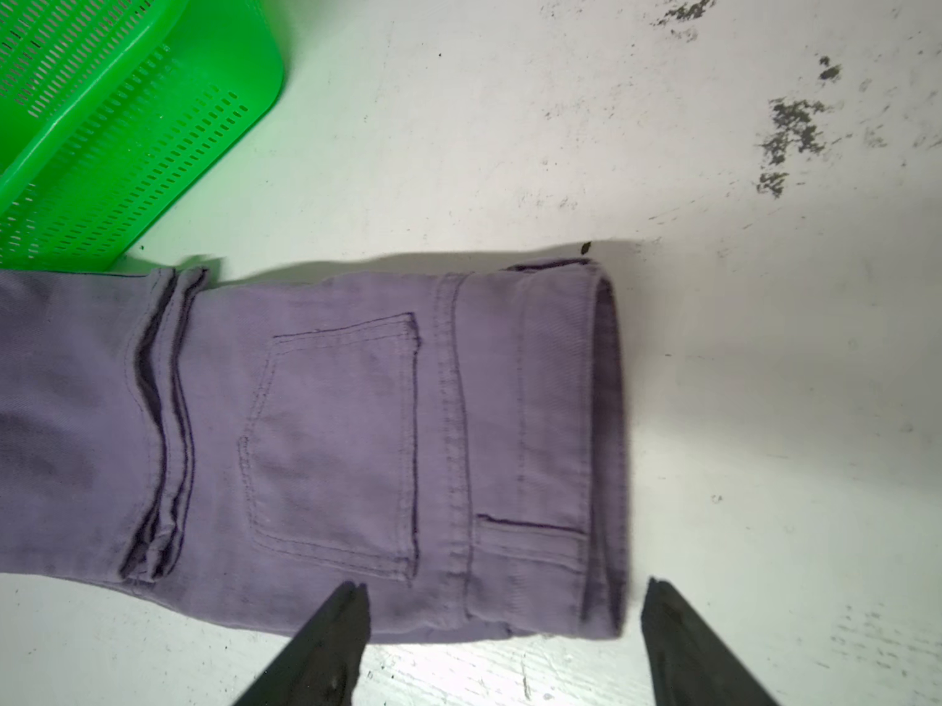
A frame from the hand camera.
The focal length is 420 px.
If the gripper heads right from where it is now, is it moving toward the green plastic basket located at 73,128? No
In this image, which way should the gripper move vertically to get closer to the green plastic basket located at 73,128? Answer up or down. Up
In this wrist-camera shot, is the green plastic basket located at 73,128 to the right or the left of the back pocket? Left
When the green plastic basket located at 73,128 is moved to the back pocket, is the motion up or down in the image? Down
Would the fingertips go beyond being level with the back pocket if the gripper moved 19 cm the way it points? Yes
